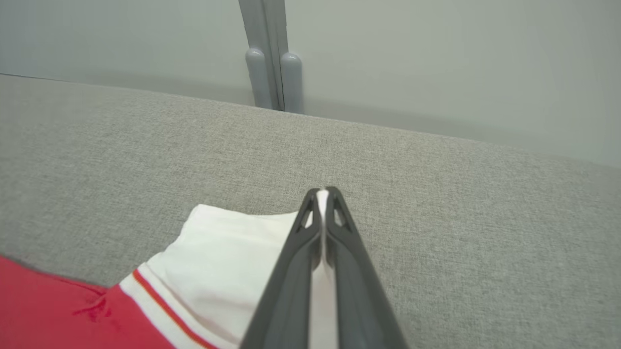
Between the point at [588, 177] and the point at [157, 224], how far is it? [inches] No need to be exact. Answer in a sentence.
From the point at [157, 224] to the point at [588, 177] it is 14in.
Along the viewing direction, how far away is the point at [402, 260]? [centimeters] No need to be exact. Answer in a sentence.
The point at [402, 260] sits 16cm from the camera.
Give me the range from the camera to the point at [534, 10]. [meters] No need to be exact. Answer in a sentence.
The point at [534, 10] is at a depth of 0.32m.
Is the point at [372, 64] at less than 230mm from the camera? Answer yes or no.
No.
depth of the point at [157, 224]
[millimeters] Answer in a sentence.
The distance from the camera to the point at [157, 224] is 163mm.
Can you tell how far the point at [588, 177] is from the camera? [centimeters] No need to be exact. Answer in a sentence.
The distance from the camera to the point at [588, 177] is 21cm.
